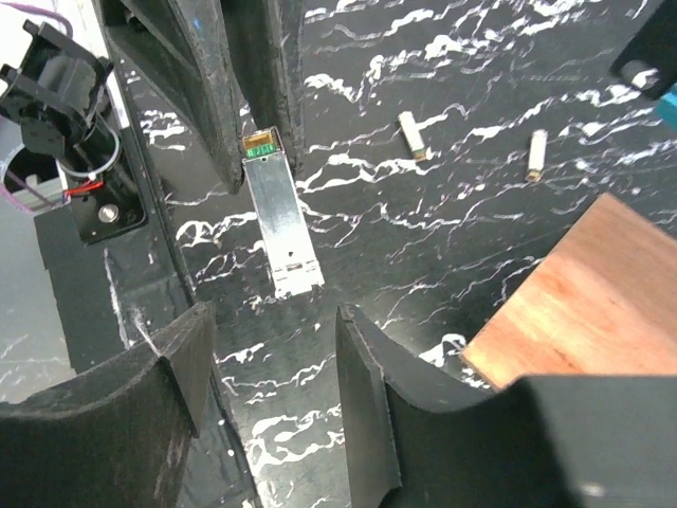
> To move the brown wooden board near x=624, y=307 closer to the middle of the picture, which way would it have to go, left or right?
left
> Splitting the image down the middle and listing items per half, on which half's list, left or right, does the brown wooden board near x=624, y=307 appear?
right
